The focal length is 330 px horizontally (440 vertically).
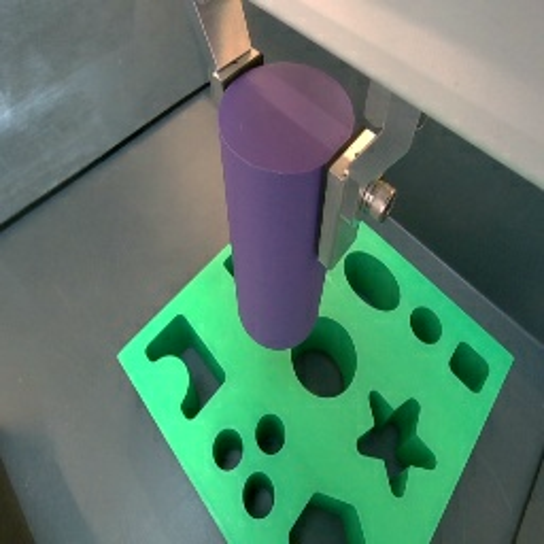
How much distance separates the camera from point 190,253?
36.4 cm

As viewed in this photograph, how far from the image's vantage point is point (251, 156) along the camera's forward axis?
106 millimetres

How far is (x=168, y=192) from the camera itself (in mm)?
400

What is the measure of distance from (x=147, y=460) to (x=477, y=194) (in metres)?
0.343

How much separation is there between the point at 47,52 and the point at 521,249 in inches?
20.85

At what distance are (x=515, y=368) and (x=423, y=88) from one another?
0.332 metres

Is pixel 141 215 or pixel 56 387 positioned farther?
pixel 141 215

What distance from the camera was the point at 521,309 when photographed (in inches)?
12.71

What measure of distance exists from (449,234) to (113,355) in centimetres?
34.9

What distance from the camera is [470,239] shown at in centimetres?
33.0

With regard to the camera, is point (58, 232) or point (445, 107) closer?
point (445, 107)

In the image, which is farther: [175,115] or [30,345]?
[175,115]

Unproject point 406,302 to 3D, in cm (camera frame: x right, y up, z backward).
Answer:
(12.2, -2.0, -28.7)

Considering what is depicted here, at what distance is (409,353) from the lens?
267mm

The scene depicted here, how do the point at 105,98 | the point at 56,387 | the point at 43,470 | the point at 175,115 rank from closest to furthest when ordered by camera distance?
1. the point at 43,470
2. the point at 56,387
3. the point at 105,98
4. the point at 175,115

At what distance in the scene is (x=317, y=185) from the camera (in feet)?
0.357

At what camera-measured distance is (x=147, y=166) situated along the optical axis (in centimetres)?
41.8

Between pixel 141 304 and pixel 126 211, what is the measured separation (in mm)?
100

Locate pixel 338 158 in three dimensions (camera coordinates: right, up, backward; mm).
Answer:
(24, 28, -107)

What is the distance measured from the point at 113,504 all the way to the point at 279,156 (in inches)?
10.24

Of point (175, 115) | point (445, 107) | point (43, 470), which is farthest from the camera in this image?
point (175, 115)

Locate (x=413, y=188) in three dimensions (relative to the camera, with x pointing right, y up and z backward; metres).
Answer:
(0.156, 0.067, -0.350)

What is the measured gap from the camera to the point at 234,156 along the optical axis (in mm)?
108
